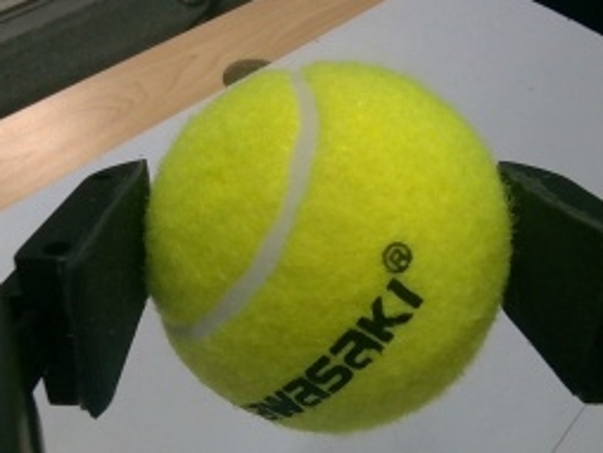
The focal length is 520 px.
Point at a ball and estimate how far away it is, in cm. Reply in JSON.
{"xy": [326, 235], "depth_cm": 7.9}
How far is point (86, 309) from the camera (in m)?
0.077
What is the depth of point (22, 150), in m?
0.360
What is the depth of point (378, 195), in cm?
8.0
